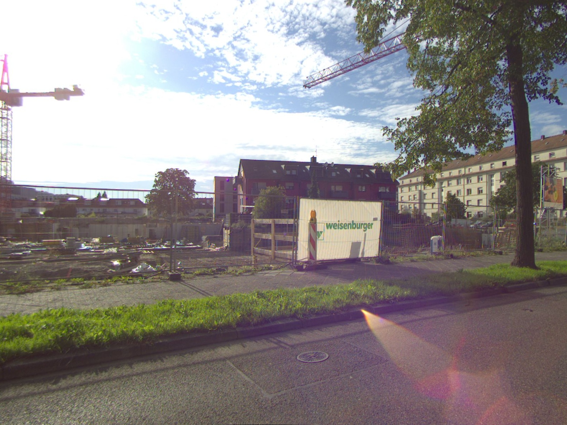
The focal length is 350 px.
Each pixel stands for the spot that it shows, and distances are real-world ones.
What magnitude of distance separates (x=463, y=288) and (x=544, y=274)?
368 cm

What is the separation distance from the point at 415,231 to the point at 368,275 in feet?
168

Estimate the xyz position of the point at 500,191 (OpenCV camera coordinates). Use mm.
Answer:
(34647, -3174, 57460)

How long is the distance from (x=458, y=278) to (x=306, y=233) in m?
3.97

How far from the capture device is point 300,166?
74.5 meters

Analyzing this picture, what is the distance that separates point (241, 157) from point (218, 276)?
6676cm

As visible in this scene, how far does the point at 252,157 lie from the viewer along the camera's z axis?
7396 cm

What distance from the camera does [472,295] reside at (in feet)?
24.7

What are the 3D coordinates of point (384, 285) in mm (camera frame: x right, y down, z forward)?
(2065, 1436, 7225)

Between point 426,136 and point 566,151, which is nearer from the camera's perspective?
point 426,136

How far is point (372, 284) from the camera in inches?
286

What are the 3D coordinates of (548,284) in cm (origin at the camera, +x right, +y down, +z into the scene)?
(660, 173, 903)

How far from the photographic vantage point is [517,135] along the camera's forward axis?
1038cm

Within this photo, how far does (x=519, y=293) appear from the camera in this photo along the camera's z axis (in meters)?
7.88

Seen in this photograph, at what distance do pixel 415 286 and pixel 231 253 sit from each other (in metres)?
33.9

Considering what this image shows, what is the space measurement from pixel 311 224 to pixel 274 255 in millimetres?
2061

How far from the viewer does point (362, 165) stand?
80.8 m

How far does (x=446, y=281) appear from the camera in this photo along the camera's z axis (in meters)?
7.86

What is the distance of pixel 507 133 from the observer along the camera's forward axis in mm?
11610

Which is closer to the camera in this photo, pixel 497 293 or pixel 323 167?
pixel 497 293

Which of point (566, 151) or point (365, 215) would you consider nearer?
point (365, 215)

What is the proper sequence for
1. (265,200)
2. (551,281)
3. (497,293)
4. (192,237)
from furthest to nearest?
(192,237) > (265,200) > (551,281) > (497,293)

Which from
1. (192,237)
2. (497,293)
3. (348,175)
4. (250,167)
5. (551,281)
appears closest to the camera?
(497,293)
